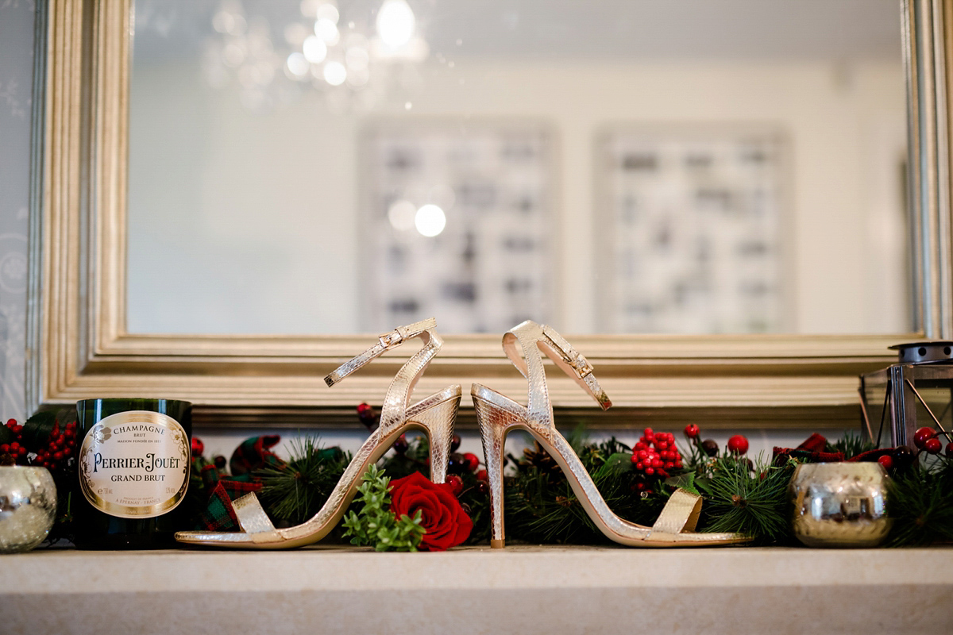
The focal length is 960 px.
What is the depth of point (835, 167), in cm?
90.0
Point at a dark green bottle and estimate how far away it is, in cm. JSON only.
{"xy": [132, 471], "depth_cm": 71.2}
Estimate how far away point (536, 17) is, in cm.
91.1
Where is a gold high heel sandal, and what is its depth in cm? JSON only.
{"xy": [367, 455], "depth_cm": 72.7}
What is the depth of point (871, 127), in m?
0.904
